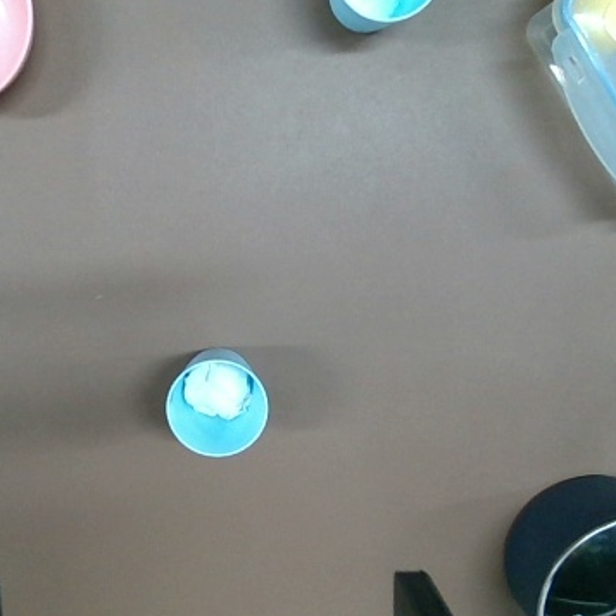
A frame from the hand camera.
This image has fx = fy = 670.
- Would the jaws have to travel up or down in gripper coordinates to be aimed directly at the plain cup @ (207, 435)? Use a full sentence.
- To aim directly at the plain cup @ (207, 435), the end effector must shift, in its own frame, down.
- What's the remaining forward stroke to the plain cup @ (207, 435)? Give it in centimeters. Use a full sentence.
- In the pointing direction, the distance still to close between the jaws and the plain cup @ (207, 435) is 36.8 cm.
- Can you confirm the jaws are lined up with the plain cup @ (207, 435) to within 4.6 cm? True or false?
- false
